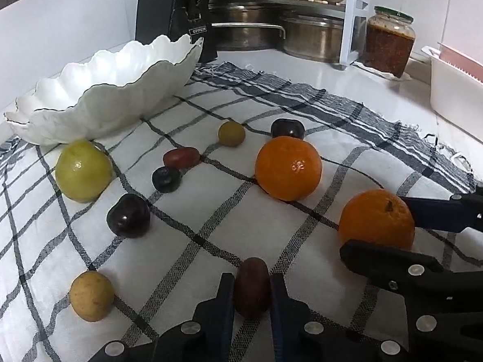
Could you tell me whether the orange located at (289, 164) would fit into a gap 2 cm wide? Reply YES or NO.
NO
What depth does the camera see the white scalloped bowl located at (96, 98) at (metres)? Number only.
0.171
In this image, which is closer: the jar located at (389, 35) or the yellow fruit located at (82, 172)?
yellow fruit
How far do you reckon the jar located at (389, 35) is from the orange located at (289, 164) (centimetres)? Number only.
42.5
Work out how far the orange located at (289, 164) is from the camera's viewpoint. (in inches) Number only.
6.0
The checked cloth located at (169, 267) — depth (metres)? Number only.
0.138
